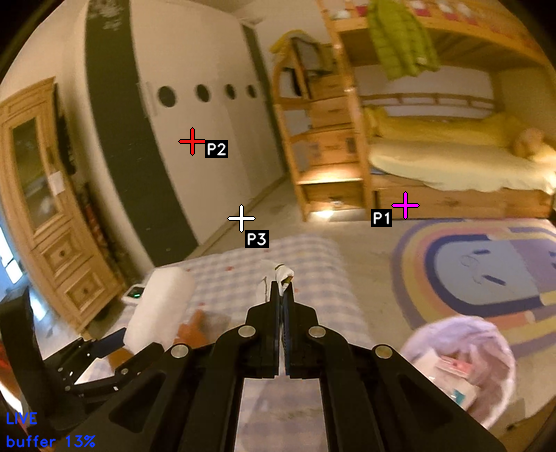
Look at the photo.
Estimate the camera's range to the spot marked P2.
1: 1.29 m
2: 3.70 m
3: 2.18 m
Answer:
1
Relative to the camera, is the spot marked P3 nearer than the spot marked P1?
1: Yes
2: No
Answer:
2
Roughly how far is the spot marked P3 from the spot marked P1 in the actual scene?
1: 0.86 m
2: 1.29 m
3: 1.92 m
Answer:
2
